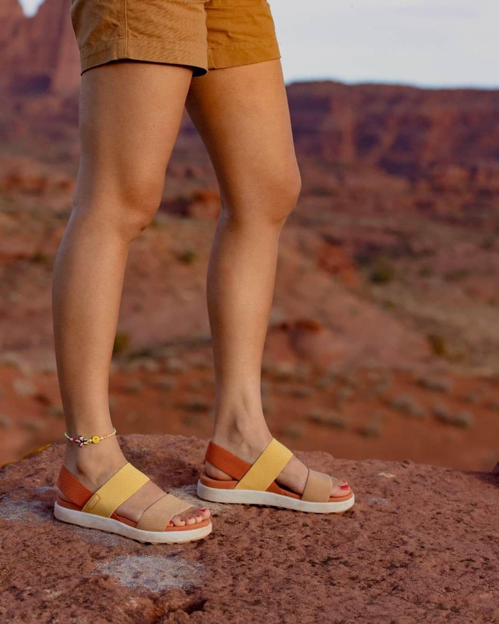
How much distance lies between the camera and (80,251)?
1.56 metres

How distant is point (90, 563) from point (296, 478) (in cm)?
61

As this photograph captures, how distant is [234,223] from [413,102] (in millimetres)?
64000

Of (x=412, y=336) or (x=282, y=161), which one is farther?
(x=412, y=336)

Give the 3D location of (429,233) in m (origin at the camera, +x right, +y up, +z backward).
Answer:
(9.59, 4.19, -35.81)

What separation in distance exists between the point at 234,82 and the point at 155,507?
107 centimetres

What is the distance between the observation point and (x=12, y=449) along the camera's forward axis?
7.82 metres

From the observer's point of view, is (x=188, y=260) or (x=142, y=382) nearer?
(x=142, y=382)

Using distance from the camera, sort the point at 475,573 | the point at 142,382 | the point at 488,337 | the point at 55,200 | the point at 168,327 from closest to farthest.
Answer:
the point at 475,573
the point at 142,382
the point at 168,327
the point at 488,337
the point at 55,200

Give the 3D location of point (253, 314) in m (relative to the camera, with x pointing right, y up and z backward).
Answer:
(0.01, -0.01, -1.85)

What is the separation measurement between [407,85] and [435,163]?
13.8 m

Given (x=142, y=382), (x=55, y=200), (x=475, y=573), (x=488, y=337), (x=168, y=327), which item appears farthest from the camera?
(x=55, y=200)

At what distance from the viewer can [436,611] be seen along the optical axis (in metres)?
1.35

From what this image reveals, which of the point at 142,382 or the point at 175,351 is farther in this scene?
the point at 175,351

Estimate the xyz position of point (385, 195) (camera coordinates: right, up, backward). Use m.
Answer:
(9.14, 7.86, -45.41)

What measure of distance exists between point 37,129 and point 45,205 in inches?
1610

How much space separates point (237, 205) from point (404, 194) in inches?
1825

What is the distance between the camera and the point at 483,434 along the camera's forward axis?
9.61m

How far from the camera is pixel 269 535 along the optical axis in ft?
5.55

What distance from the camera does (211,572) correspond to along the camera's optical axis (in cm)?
148

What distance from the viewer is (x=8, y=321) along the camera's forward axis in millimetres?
14688

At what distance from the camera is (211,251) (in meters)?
1.91

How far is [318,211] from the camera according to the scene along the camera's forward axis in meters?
40.5
